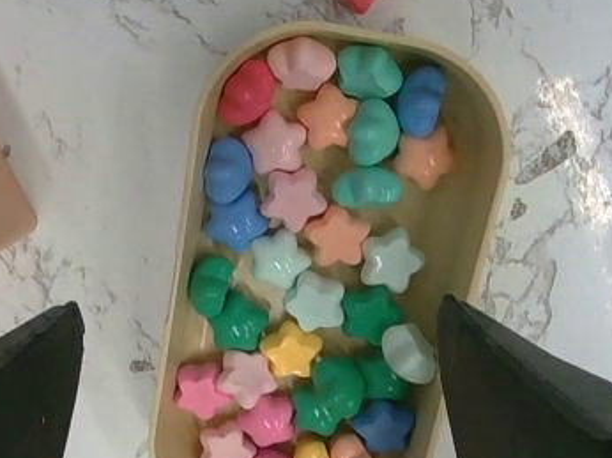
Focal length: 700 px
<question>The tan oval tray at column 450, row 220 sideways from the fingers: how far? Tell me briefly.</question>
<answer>Something like 7.0 centimetres to the right.</answer>
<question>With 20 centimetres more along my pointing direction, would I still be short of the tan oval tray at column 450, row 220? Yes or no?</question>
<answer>no</answer>
